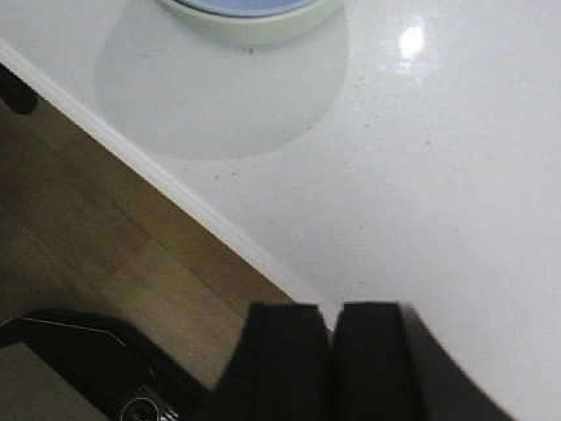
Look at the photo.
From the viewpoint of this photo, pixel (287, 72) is 14.2 in away.
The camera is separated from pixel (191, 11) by 12.1 in.
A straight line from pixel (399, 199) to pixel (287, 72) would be 3.8 in long.
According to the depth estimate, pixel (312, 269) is 12.9 in from the camera.
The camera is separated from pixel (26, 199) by 50.9 in.
